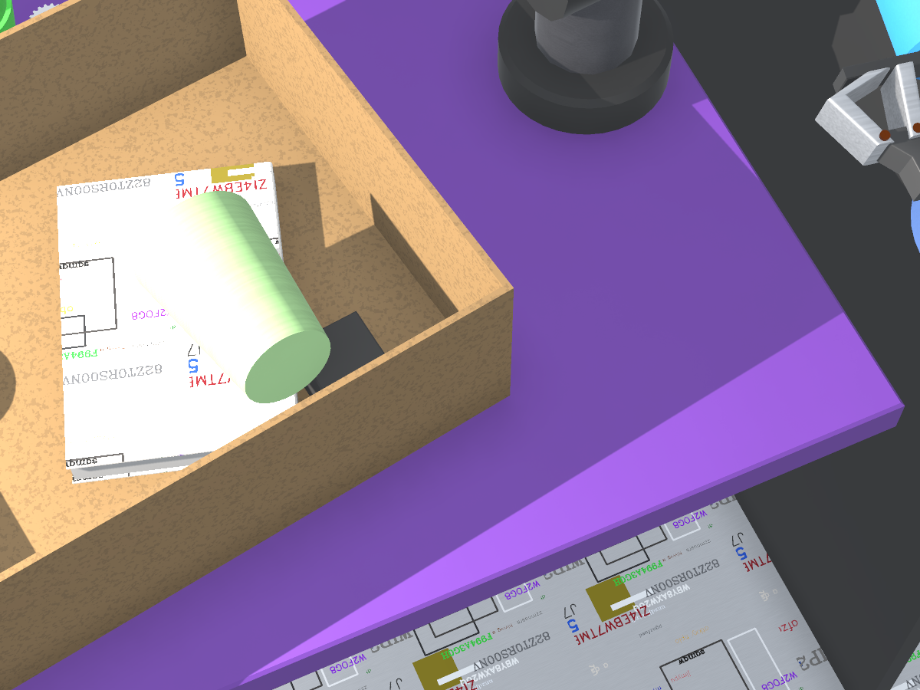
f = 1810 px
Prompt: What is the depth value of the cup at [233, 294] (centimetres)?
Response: 96.7

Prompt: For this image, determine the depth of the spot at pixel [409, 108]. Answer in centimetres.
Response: 114.7

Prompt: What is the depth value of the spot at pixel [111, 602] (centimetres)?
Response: 95.2

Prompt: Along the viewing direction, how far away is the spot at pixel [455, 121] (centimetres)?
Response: 114.2

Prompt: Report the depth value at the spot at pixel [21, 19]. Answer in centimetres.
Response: 118.5

